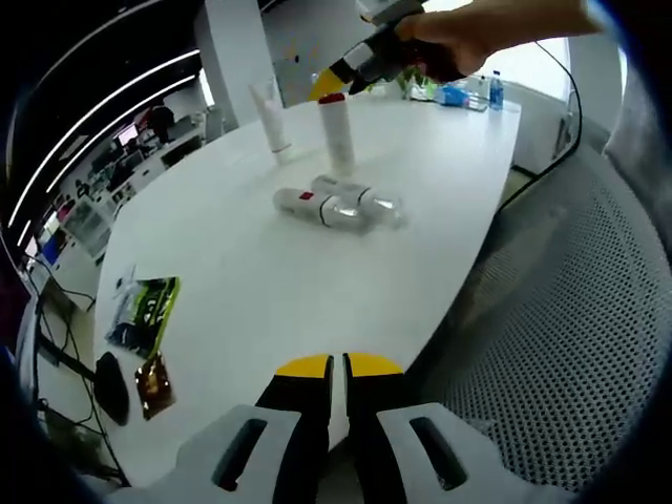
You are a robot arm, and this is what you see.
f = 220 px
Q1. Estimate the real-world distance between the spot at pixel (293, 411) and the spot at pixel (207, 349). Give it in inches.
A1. 6.0

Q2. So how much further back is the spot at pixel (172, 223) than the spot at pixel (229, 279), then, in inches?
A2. 5.0

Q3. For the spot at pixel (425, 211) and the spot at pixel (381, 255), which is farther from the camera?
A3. spot at pixel (425, 211)

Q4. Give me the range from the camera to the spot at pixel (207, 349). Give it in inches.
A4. 6.5

